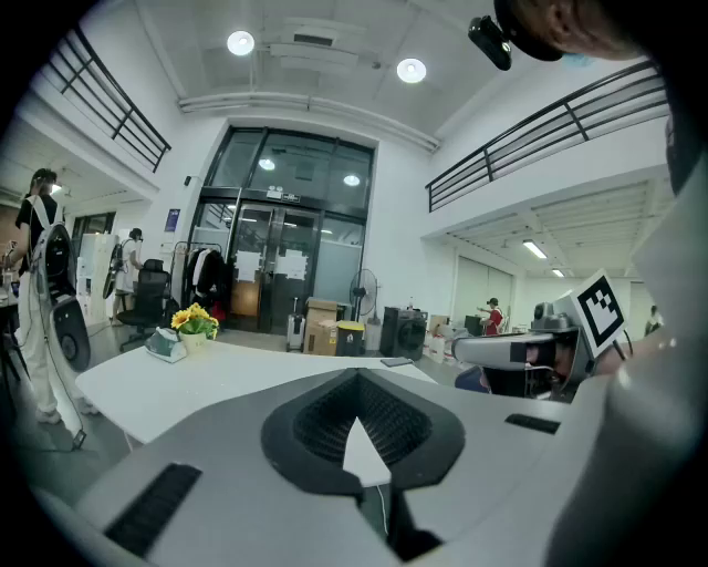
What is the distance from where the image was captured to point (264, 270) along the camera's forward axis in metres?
2.92

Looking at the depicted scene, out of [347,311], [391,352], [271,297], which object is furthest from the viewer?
[347,311]

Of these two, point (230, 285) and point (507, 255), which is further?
point (507, 255)

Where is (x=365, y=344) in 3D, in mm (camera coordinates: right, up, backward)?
(235, -1052, -2934)

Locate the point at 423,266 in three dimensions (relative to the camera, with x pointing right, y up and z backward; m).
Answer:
(1.512, 0.447, -3.410)

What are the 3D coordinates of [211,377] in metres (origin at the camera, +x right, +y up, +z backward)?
(-0.454, -0.290, -0.403)

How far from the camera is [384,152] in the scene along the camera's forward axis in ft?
10.53

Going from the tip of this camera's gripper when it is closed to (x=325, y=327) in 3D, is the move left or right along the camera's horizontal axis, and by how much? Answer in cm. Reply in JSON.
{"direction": "left", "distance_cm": 39.8}

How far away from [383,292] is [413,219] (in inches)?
68.25

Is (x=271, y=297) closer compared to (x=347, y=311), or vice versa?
(x=271, y=297)

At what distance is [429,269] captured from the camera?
3.45 metres

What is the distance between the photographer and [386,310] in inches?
112.76

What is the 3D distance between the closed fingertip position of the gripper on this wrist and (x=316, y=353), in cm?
246.9

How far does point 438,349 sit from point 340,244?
2751 mm

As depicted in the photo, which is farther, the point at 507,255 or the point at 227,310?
the point at 507,255

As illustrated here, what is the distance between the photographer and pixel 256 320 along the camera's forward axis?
9.438ft

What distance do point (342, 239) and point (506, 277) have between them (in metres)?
5.43

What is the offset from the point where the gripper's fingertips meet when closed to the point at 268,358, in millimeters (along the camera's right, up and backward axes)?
(-372, -254, -535)

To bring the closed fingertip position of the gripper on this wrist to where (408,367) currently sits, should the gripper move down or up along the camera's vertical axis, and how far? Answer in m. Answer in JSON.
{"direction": "down", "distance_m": 0.332}

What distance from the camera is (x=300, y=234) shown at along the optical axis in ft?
10.11

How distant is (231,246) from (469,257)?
5452 millimetres

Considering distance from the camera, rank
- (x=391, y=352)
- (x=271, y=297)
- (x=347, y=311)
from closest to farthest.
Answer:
(x=391, y=352) → (x=271, y=297) → (x=347, y=311)

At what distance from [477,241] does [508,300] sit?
9.233ft

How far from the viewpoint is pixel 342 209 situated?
3233mm

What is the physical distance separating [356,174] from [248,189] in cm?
238.1

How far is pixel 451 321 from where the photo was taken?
3.66 metres

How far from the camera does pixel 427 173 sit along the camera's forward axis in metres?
3.46
